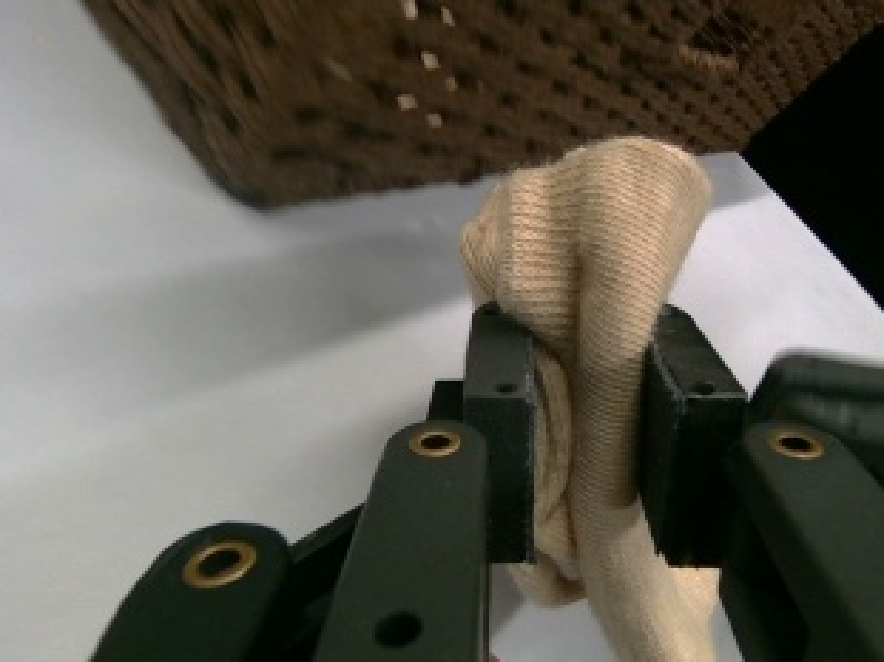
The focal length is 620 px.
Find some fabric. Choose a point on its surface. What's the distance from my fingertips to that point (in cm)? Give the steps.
Where the fingertips would meet: pixel (570, 376), depth ≈ 11.2 cm
Fabric: pixel (589, 328), depth ≈ 9.3 cm
Ahead = object depth − fingertip depth = 9.3 − 11.2 = -1.9 cm
Right of the fingertips ≈ 0.1 cm
Down from the fingertips ≈ -0.8 cm
Total distance = √(ahead² + right² + down²) = √((-1.9)² + 0.1² + (-0.8)²) = 2.1 cm
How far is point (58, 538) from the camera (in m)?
0.092
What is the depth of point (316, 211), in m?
0.165
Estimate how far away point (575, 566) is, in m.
0.102
